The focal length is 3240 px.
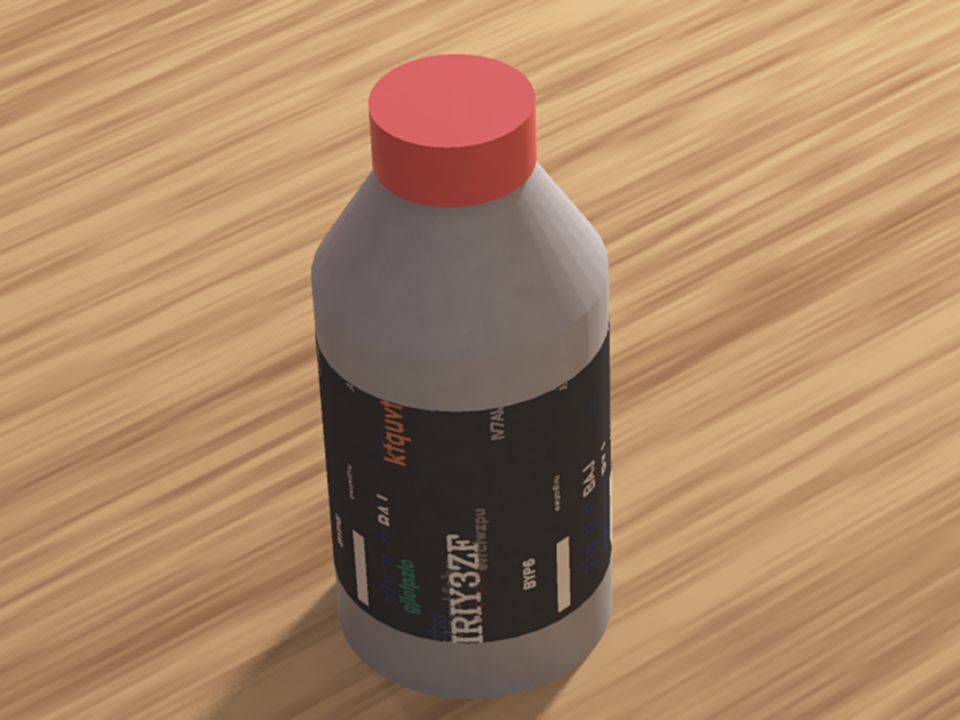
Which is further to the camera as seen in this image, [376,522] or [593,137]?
[593,137]

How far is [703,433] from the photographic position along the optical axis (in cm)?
69.5

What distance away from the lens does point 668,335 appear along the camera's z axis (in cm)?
72.2

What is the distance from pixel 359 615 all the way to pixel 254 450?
0.237ft

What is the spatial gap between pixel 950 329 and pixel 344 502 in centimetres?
16.8

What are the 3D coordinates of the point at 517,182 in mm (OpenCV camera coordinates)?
(7, -32, 579)

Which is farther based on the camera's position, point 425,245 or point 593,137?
point 593,137

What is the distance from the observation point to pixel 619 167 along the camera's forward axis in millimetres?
774

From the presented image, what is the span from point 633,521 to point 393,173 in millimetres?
126

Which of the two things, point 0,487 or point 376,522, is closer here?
point 376,522

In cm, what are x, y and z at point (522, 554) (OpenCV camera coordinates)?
(0.8, 3.7, 61.3)

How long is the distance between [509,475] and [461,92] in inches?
2.85

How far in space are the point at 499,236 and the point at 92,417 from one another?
158 millimetres

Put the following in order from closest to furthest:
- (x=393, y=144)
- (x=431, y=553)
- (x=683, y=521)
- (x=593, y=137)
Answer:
(x=393, y=144)
(x=431, y=553)
(x=683, y=521)
(x=593, y=137)

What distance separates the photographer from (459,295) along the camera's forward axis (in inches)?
22.81

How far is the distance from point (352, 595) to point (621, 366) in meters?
0.11

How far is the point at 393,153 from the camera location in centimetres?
57.4

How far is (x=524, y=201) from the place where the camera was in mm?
583

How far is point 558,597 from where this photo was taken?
0.62 meters

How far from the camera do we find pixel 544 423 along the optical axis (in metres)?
0.60

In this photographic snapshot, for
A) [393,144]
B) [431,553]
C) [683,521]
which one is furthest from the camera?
[683,521]

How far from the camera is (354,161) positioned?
77.9 cm

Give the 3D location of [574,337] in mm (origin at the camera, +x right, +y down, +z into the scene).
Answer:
(17, -4, 590)
